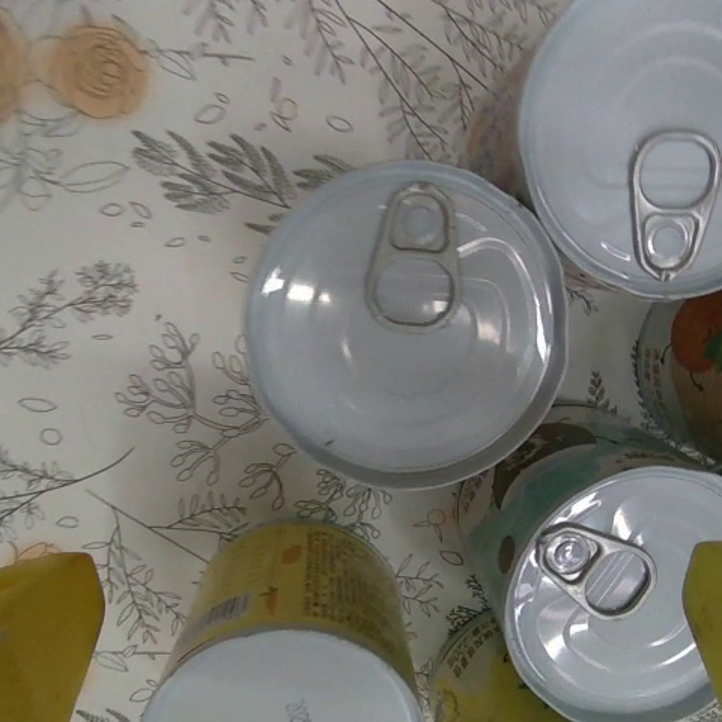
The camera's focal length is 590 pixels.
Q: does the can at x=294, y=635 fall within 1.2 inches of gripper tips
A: Nope
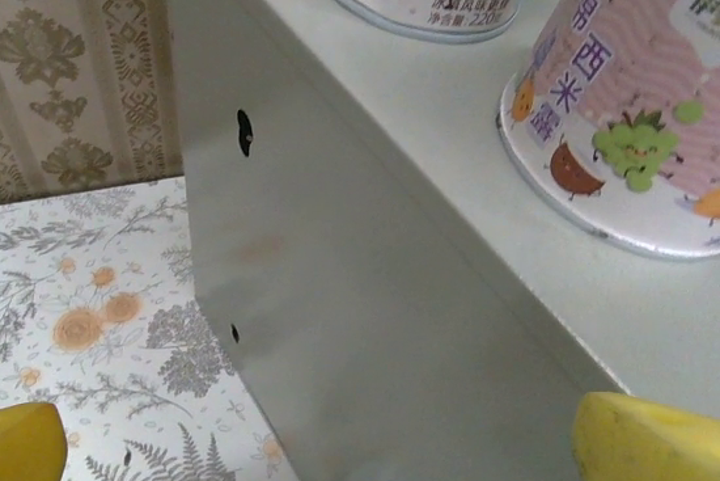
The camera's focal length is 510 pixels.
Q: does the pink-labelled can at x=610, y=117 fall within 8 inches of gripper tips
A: Yep
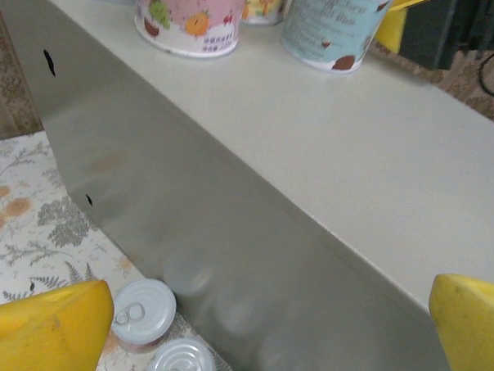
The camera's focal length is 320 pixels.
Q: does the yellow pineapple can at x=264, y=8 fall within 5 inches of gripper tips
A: Nope
